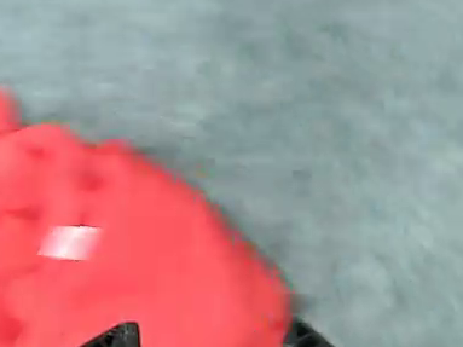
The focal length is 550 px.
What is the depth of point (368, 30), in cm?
27.2
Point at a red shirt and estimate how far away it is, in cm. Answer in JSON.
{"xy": [6, 281], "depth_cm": 26.3}
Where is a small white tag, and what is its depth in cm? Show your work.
Location: (70, 243)
Endpoints: (43, 240), (96, 244)
Size in pixels = sqrt((96 - 43)^2 + (244 - 240)^2) = 53 px
True size ≈ 2.5 cm
Distance from the camera = focal length * true size / size in pixels = 550 * 2.5 / 53 = 25.9 cm
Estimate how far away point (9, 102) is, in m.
0.257
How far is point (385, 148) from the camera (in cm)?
27.9
